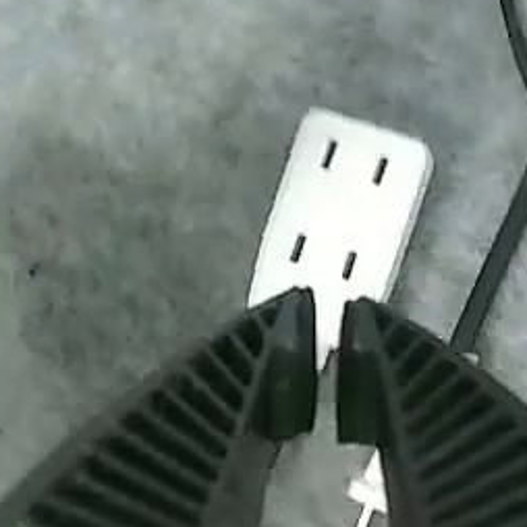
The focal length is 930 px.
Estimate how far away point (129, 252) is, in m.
0.232
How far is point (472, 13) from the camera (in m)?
0.228
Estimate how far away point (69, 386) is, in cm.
23.1
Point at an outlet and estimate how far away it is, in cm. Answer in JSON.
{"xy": [355, 181], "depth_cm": 20.6}
